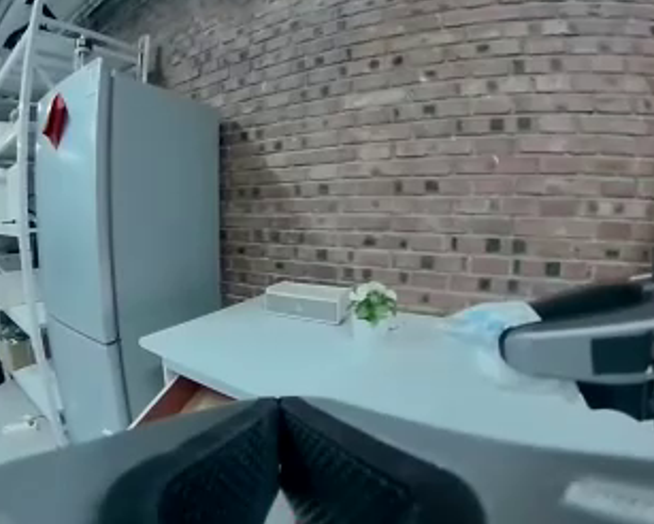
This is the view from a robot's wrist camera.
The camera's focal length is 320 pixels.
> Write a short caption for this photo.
Robot grippers at a white table by a brick wall
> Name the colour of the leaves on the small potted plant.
Green
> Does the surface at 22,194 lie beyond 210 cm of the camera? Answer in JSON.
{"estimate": false}
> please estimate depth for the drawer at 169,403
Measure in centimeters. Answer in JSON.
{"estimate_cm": 77.2}
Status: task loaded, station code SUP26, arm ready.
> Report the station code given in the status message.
SUP26
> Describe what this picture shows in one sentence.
A gripper's dark fingers are in front of a white table with an open drawer, a small potted plant and a white box on it, with a refrigerator, a shelving rack and a brick wall behind and another robot gripper at the right.
